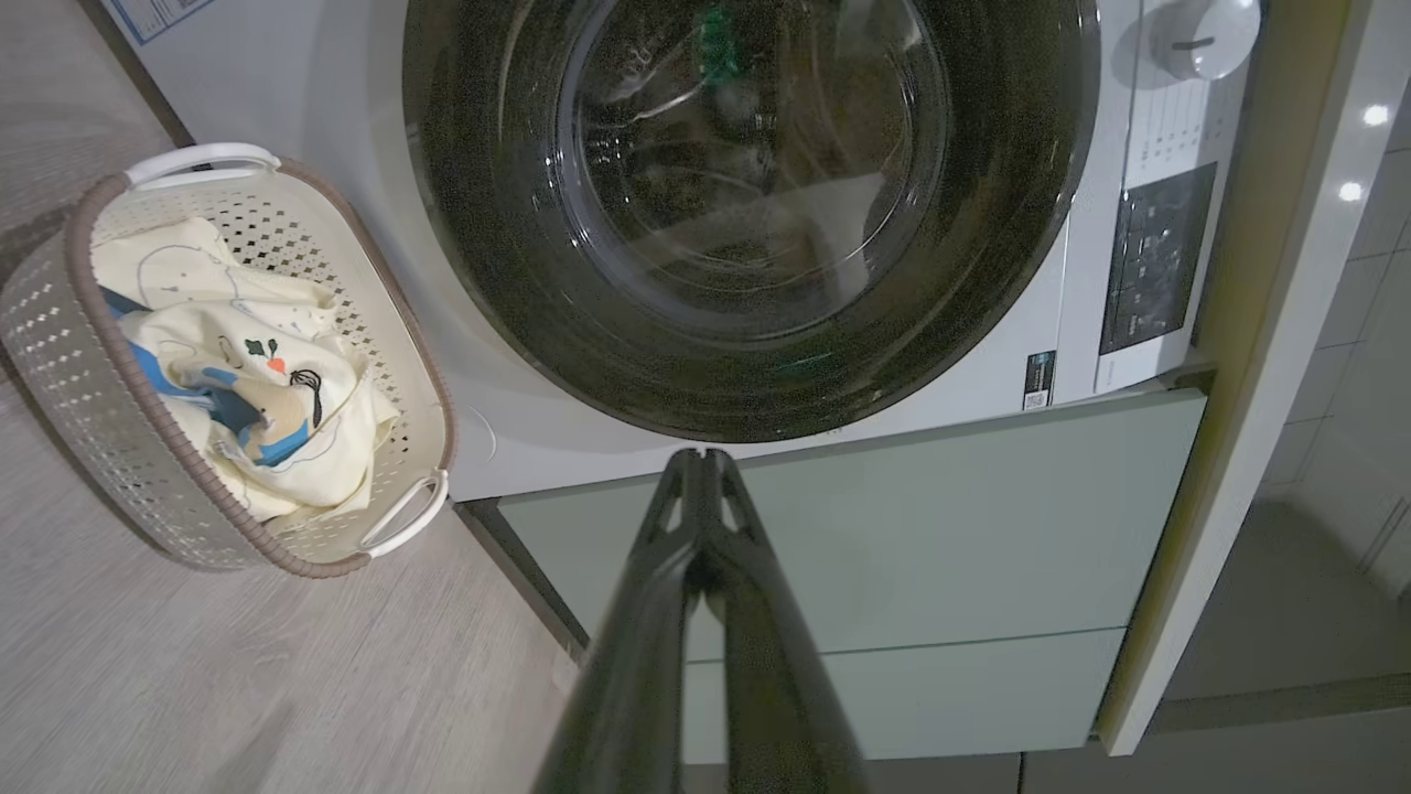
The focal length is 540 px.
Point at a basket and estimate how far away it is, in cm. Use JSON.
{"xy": [291, 227], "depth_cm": 44.1}
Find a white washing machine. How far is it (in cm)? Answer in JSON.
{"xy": [790, 224], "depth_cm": 45.9}
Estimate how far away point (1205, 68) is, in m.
0.34
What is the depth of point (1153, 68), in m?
0.35
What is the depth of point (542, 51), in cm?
38.4
